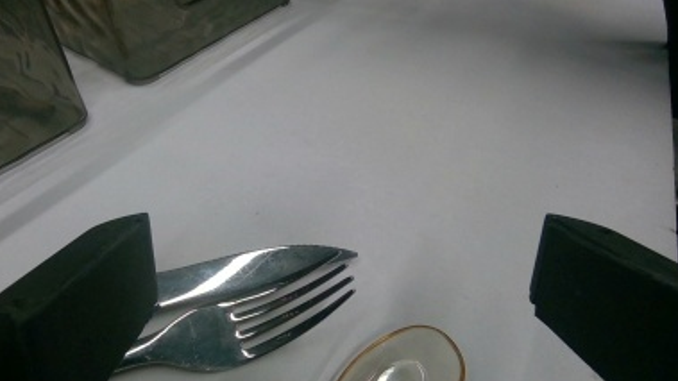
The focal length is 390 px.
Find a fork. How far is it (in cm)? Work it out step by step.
Location: (213, 338)
Edge pixels: (228, 300), (246, 362)
Size in pixels = √((246 − 228)² + (362 − 300)²) = 65 px
Actual size ≈ 2.2 cm
Depth = focal length × actual size ÷ size in pixels = 390 × 2.2 ÷ 65 = 13.2 cm
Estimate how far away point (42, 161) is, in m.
0.172
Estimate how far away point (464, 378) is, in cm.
12.9
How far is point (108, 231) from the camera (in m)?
0.076
